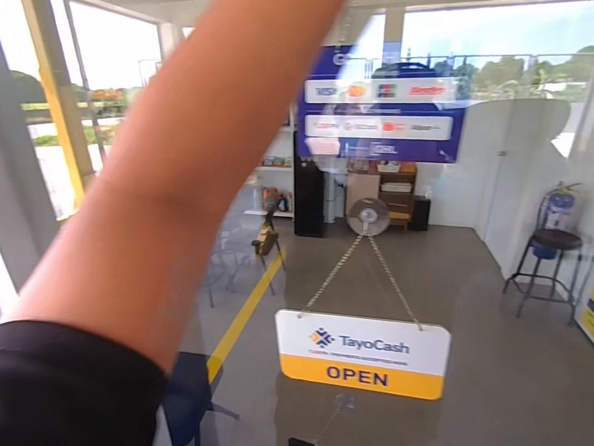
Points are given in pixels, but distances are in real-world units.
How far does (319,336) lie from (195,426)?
1.147 metres

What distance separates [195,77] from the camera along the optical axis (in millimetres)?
166

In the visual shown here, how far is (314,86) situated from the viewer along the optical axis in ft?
0.979

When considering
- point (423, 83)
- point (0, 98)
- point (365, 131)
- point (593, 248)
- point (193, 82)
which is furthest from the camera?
point (593, 248)

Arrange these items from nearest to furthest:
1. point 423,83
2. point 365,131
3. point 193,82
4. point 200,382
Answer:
point 193,82
point 423,83
point 365,131
point 200,382

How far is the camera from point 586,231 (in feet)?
7.270

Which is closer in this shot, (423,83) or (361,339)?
(423,83)

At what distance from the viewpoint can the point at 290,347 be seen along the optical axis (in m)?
0.418

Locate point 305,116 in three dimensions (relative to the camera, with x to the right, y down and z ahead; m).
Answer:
(0.008, -0.104, 0.312)

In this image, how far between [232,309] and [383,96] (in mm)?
2567

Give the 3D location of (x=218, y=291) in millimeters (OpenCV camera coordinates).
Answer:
(-624, 544, 2540)

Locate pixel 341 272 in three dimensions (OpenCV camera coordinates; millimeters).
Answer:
(50, 56, 359)

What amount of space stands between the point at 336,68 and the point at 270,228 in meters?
2.539

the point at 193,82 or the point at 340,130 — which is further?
the point at 340,130

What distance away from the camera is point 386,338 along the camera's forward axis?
0.381 metres

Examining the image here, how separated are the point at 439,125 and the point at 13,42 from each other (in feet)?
1.725

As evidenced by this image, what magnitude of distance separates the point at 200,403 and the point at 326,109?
4.286ft

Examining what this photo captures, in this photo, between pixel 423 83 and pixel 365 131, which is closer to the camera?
pixel 423 83

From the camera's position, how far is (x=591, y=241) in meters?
2.187

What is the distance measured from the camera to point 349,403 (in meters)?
0.429

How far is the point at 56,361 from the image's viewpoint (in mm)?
134

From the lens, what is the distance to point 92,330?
142mm

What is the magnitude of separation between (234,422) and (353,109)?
183.1cm
